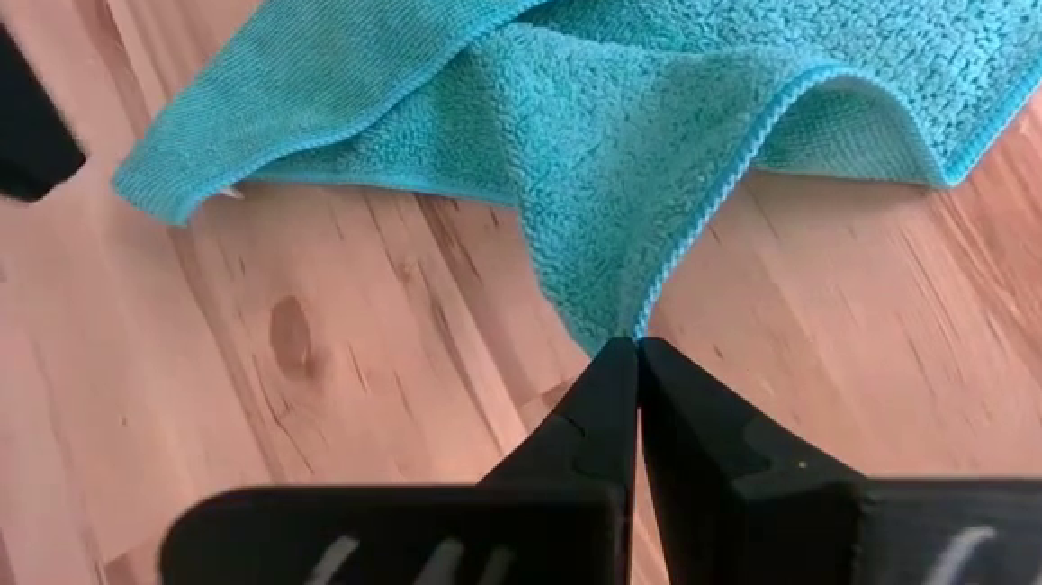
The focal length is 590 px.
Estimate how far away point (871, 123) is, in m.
0.15
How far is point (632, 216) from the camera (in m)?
0.15
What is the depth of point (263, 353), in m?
0.21
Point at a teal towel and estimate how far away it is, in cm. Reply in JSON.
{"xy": [562, 78], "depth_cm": 16.9}
